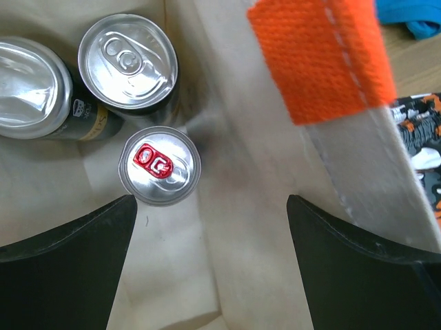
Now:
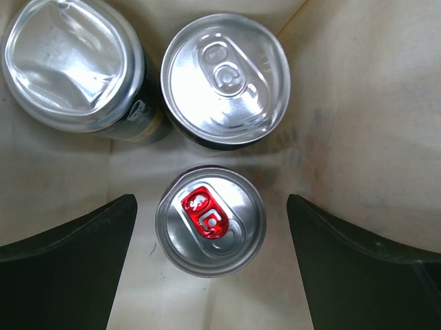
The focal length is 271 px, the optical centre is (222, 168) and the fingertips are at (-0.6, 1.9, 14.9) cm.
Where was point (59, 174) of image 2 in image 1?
[44, 180]
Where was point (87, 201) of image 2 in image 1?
[76, 198]
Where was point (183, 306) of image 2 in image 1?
[188, 257]
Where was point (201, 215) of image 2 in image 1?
[151, 164]
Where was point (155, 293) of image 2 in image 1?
[161, 255]
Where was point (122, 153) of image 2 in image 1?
[92, 154]
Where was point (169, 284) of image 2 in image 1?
[169, 244]
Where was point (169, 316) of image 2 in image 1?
[180, 268]
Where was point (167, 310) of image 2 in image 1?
[176, 264]
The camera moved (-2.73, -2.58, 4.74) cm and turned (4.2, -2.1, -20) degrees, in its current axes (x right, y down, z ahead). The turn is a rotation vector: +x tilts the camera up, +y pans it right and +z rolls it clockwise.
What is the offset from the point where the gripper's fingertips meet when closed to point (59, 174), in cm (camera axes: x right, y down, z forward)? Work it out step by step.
Same point in image 1: (44, 180)
Lens distortion: small
With the camera's turn undone = (44, 180) rotated by (-4.2, 2.1, 20) degrees = (61, 141)
Shift in y = 141 - 174 = -33 px
Pixels from centre = 141 - 168 = -27 px
Depth = (focal length * move down - pixels from centre * move ahead) / shift = (271 * (-2.58) - (-27) * 4.74) / (-33) = (-699.18 - (-127.98)) / (-33) = -571.2 / (-33) = 17.3 cm
Right of the camera = (x - centre x) * depth / focal length = (59 - 222) * 17.3 / 271 = -10.4 cm
Down from the camera = (y - centre y) * depth / focal length = (174 - 168) * 17.3 / 271 = 0.4 cm
From the fingertips = (right, down, depth) - fingertips = (-10.4, 0.4, 17.3) - (-0.6, 1.9, 14.9) = (-9.8, -1.5, 2.4) cm
Between the fingers? no
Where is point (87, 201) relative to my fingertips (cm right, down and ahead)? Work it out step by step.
Same point in image 1: (76, 198)
Lens distortion: small
With the camera's turn undone = (76, 198) rotated by (-4.2, 2.1, 20) degrees = (83, 168)
Shift in y = 168 - 201 = -33 px
Pixels from centre = 168 - 168 = 0 px
Depth = (focal length * move down - pixels from centre * move ahead) / shift = (271 * (-2.58) - 0 * 4.74) / (-33) = (-699.18 - 0) / (-33) = -699.18 / (-33) = 21.2 cm
Right of the camera = (x - centre x) * depth / focal length = (87 - 222) * 21.2 / 271 = -10.6 cm
Down from the camera = (y - centre y) * depth / focal length = (201 - 168) * 21.2 / 271 = 2.6 cm
From the fingertips = (right, down, depth) - fingertips = (-10.6, 2.6, 21.2) - (-0.6, 1.9, 14.9) = (-10.0, 0.7, 6.3) cm
Between the fingers? no
